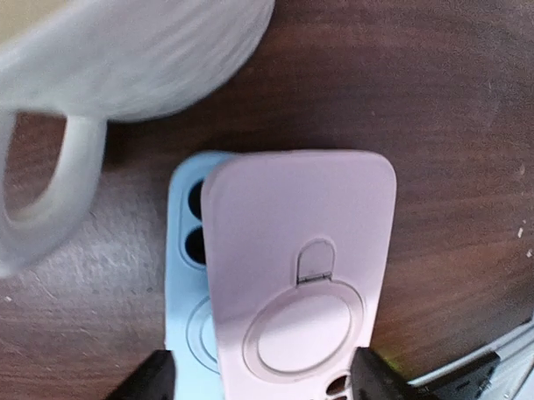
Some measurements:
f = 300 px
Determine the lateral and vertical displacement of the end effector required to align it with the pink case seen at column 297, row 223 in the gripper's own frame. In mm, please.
right: 12 millimetres / up: 41 millimetres
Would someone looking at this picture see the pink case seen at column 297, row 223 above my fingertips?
yes
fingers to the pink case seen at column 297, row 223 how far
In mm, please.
52 millimetres
